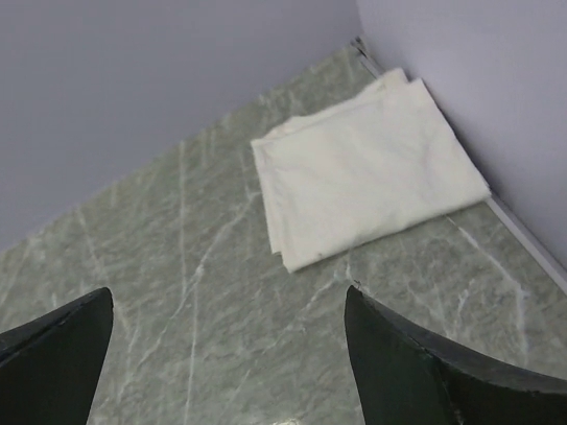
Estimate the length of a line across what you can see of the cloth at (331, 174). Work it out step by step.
True size ≈ 26.1 cm
Opposite edges: (264, 200), (451, 130)
Apparent size = √((451 − 264)² + (200 − 130)²) = 200 px
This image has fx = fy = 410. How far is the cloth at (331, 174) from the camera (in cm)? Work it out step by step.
Distance from the camera = focal length × true size / apparent size = 410 × 26.1 / 200 = 53.5 cm
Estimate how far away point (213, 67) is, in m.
0.66
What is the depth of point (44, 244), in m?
0.78
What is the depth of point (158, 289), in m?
0.62
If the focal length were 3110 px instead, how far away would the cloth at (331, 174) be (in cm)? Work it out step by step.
Distance from the camera = focal length × true size / apparent size = 3110 × 26.1 / 200 = 405.9 cm
